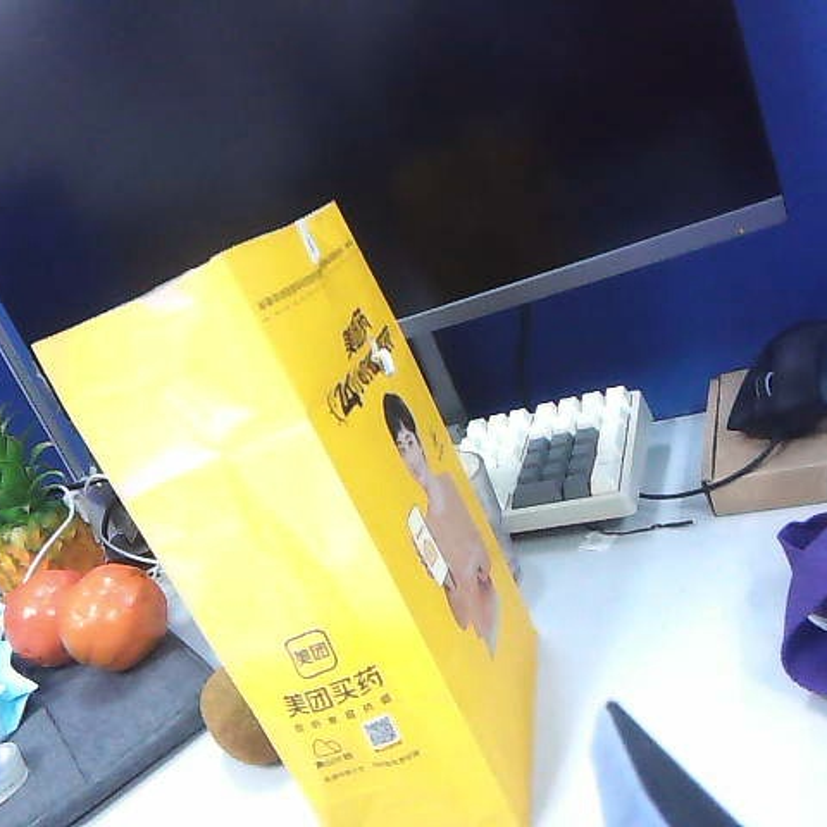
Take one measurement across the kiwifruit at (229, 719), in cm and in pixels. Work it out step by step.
Real span ≈ 5.9 cm
Opposite edges: (205, 683), (259, 765)
Apparent span = √((259 − 205)² + (765 − 683)²) = 98 px
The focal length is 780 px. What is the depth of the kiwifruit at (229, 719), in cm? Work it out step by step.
Depth = focal length × real span / apparent span = 780 × 5.9 / 98 = 47.0 cm
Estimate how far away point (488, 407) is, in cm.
72.6
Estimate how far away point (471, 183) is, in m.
0.519
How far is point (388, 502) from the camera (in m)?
0.332
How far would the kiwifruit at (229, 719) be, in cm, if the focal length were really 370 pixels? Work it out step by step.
Depth = focal length × real span / apparent span = 370 × 5.9 / 98 = 22.3 cm
